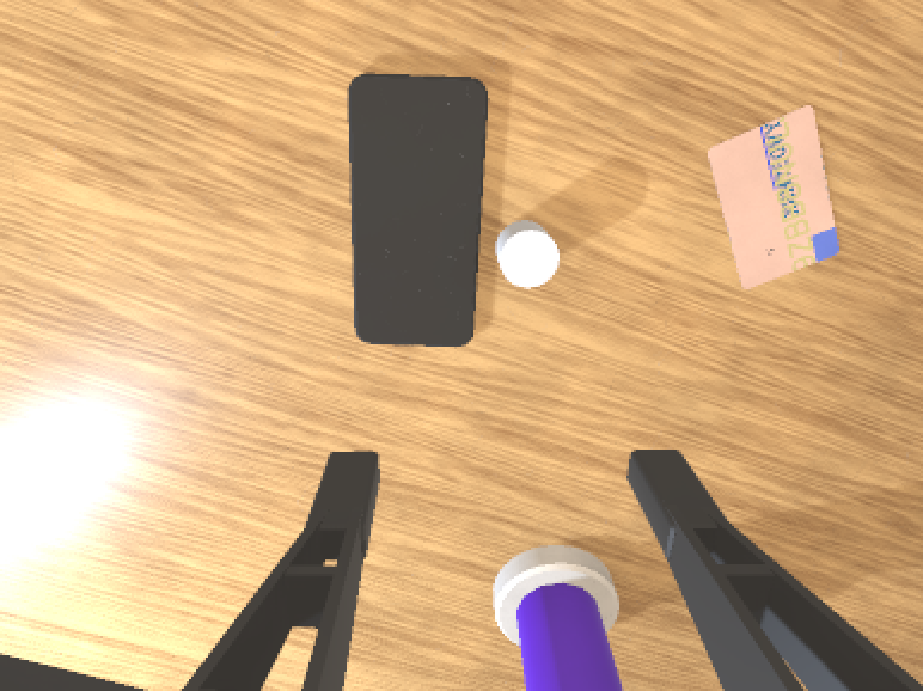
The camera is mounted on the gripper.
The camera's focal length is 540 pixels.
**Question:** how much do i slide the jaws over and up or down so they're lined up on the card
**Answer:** I'd say 16.9 cm to the right and 1.8 cm up.

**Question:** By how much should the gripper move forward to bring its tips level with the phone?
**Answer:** 21.2 cm along the approach axis.

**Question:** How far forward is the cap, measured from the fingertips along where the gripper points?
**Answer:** 19.3 cm from the fingertips.

